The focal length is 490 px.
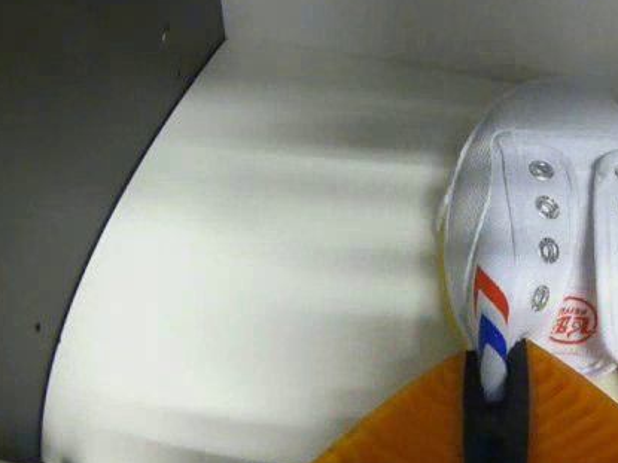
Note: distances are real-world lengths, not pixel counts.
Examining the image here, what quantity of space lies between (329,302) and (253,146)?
0.097m

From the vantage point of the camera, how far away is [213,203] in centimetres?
21.9

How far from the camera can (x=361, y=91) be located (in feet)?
0.819

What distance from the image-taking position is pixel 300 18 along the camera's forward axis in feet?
0.796

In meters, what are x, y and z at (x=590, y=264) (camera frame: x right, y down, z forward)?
(0.092, 0.016, 0.139)

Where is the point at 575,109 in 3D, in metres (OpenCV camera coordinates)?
(0.122, -0.063, 0.188)

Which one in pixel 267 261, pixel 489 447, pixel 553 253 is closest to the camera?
pixel 489 447

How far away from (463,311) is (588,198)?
71 mm

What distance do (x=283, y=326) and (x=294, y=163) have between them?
0.291 feet

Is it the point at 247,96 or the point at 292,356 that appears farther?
the point at 247,96

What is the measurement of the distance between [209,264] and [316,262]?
4.6 centimetres

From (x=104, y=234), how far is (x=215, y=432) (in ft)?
0.350

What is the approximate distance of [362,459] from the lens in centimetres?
9.2

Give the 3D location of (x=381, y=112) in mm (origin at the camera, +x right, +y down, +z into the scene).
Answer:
(37, -70, 240)

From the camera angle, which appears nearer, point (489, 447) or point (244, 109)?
point (489, 447)

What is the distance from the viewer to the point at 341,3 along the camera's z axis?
0.741ft

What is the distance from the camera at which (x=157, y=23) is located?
202mm

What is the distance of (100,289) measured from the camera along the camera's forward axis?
0.198 meters

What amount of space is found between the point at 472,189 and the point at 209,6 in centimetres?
18.9

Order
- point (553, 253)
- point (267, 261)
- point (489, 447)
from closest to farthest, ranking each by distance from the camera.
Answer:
1. point (489, 447)
2. point (553, 253)
3. point (267, 261)

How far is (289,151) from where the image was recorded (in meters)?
0.231

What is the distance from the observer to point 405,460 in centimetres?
8.9

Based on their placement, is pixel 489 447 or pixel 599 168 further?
pixel 599 168
